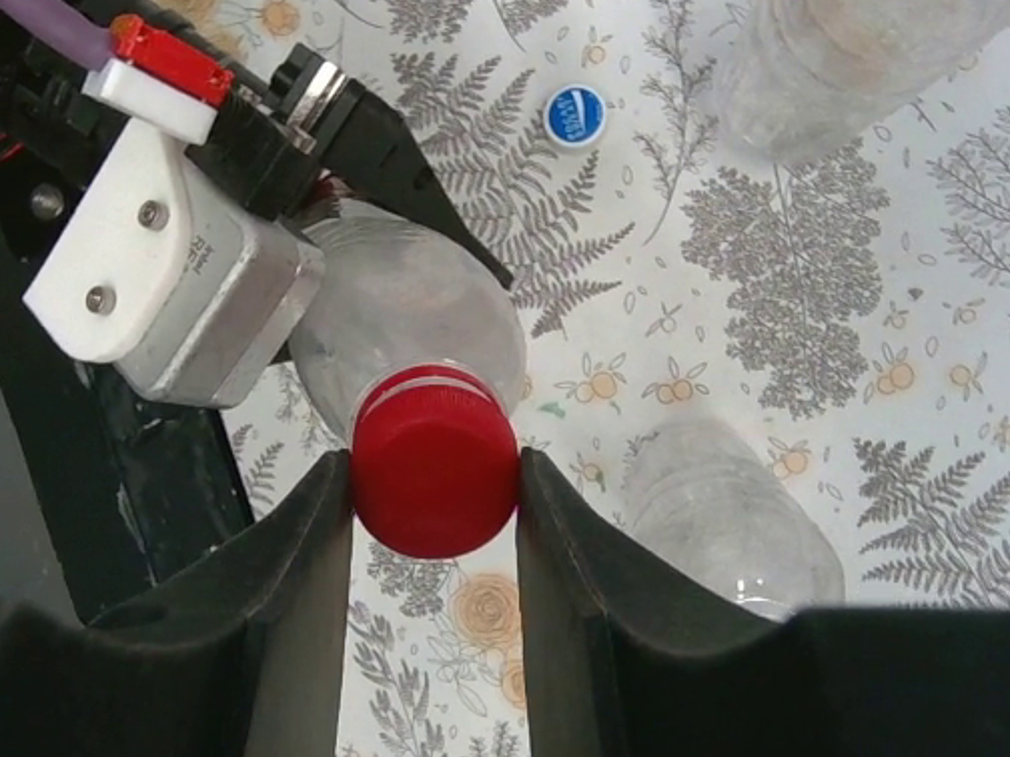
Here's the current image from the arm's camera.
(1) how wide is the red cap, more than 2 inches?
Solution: no
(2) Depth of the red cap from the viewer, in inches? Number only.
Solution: 5.5
